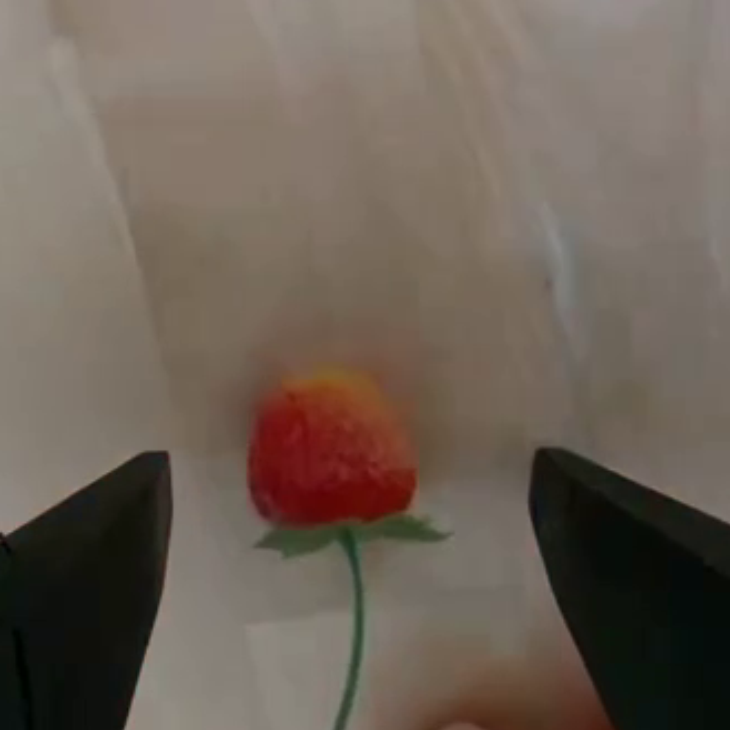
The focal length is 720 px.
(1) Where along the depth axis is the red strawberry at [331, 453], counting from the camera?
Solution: The camera is 9.9 cm from the red strawberry at [331, 453].
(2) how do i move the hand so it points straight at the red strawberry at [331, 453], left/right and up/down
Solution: Shift it 0.3 cm to the left and 0.8 cm up.
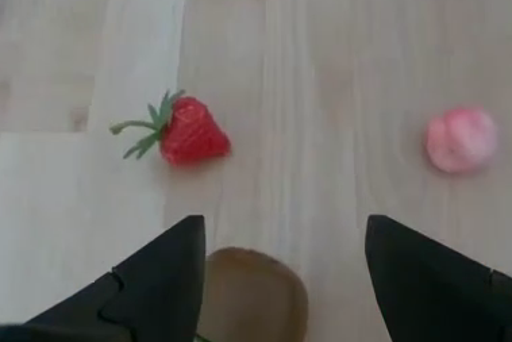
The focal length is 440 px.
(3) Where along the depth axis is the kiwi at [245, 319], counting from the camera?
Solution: The camera is 15.5 cm from the kiwi at [245, 319].
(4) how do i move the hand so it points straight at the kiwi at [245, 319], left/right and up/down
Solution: Shift it 1.2 cm to the left and 5.0 cm down.
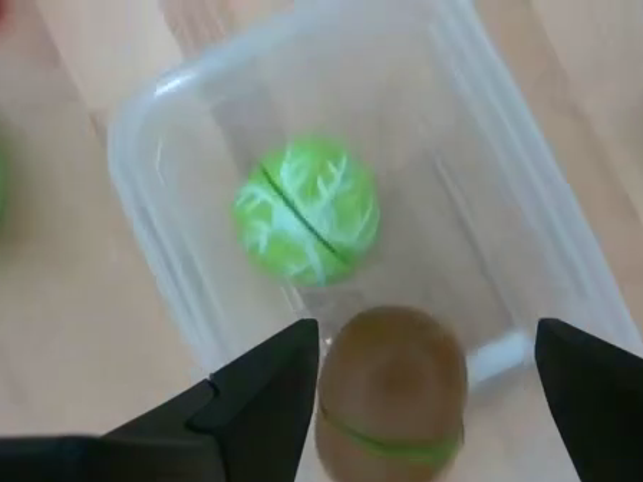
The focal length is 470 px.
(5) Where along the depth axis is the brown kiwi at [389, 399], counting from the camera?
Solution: The camera is 14.2 cm from the brown kiwi at [389, 399].
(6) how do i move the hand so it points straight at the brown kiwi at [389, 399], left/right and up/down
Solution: Shift it 1.0 cm to the left and 3.3 cm down.
